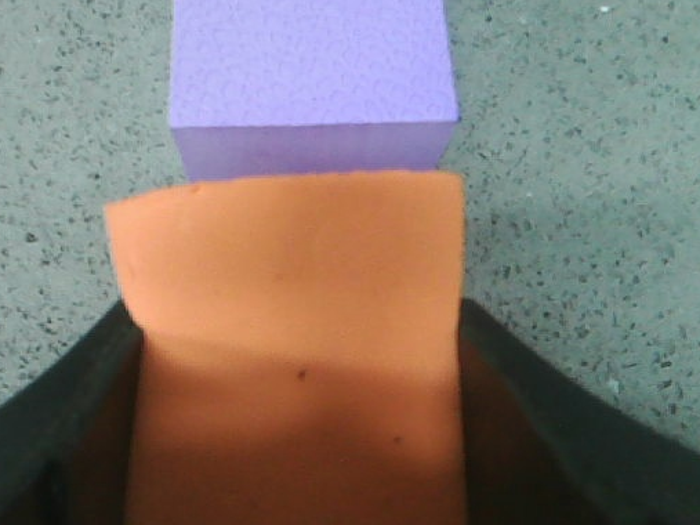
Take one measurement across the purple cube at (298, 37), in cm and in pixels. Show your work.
True span ~ 5.9 cm
Endpoints: (173, 41), (448, 33)
Apparent span = sqrt((448 - 173)**2 + (41 - 33)**2) = 275 px
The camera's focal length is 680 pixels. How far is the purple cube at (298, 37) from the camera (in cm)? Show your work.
Distance = focal length * true span / apparent span = 680 * 5.9 / 275 = 14.6 cm
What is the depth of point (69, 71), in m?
0.21
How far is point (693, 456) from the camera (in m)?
0.07
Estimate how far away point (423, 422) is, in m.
0.10
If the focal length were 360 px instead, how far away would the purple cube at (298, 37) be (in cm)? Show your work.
Distance = focal length * true span / apparent span = 360 * 5.9 / 275 = 7.7 cm
